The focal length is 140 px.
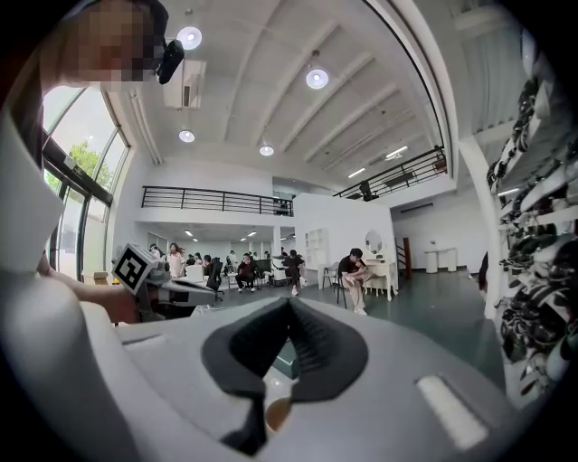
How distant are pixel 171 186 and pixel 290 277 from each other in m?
5.389

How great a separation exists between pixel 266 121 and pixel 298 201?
139.27 inches

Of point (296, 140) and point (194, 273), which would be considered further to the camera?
point (296, 140)

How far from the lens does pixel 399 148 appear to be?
5269mm

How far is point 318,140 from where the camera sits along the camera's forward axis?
5.888 meters

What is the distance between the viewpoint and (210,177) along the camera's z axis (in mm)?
4740

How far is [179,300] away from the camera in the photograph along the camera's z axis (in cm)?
18.7

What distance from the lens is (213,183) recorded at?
476.0 cm

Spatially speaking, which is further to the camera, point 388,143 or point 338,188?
point 338,188

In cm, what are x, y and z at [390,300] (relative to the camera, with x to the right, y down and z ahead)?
(210.9, 145.7, 227.2)

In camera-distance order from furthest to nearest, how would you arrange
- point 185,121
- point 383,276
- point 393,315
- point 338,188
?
point 338,188 > point 185,121 > point 383,276 > point 393,315

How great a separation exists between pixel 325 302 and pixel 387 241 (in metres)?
2.061

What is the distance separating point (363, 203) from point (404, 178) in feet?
7.241

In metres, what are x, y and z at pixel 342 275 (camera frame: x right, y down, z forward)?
(1.035, 0.863, 2.478)

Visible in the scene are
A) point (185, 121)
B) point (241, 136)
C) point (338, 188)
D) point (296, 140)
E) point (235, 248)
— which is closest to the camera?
point (185, 121)

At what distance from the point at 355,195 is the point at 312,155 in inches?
124.15

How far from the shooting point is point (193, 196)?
431.8cm

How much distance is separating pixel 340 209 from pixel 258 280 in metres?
3.836

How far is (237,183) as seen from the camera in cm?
526.0

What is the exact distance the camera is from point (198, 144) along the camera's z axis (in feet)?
15.166

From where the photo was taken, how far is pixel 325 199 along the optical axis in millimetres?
4609

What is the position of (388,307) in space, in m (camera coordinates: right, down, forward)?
(1.863, 1.446, 2.019)

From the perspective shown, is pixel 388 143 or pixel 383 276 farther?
pixel 388 143
